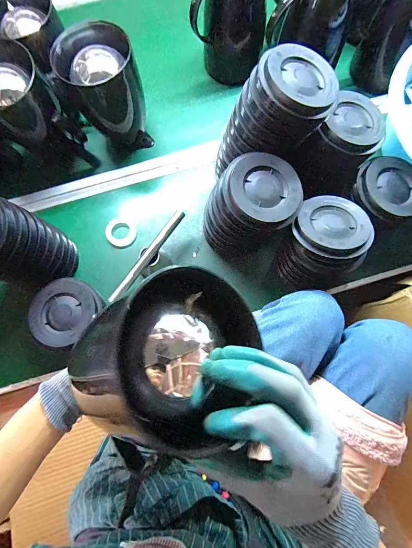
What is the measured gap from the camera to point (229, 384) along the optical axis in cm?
21.0

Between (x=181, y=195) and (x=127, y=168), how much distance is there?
126 millimetres

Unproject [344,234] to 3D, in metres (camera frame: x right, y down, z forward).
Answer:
(0.209, -0.060, 0.447)

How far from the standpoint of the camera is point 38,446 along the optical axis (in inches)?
12.86

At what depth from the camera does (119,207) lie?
0.598 metres

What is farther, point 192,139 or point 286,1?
point 192,139

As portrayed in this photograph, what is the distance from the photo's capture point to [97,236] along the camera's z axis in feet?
1.910

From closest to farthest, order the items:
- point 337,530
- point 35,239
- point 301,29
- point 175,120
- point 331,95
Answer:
point 337,530
point 331,95
point 35,239
point 301,29
point 175,120

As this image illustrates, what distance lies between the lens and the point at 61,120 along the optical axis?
22.51 inches

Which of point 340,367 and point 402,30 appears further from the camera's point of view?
point 402,30

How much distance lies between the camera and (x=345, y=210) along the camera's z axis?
465 millimetres

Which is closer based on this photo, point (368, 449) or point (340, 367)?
point (368, 449)

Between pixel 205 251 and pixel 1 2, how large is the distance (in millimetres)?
589

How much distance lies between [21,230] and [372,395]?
53.6 centimetres

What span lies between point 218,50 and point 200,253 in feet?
1.387

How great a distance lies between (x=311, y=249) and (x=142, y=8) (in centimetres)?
77.5

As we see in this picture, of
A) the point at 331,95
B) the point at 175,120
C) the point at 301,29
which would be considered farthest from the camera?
the point at 175,120

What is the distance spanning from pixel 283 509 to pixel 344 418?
205mm

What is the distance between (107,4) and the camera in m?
0.725

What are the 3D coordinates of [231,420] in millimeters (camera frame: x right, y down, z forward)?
(17, 100, 202)

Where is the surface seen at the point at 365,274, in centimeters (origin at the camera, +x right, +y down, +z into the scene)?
(29.4, 0.1, 54.6)

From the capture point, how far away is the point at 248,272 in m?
0.564

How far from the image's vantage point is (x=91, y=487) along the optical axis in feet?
1.346
